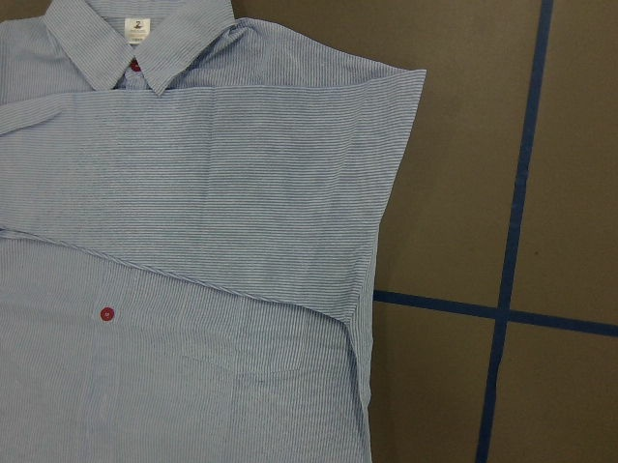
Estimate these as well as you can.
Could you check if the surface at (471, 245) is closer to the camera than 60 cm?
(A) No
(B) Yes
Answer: B
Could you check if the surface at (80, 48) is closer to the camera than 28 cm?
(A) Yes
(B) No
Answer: B
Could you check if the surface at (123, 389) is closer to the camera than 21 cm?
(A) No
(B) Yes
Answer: A
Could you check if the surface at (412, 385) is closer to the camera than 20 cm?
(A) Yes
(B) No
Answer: B
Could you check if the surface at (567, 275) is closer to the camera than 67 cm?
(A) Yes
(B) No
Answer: A
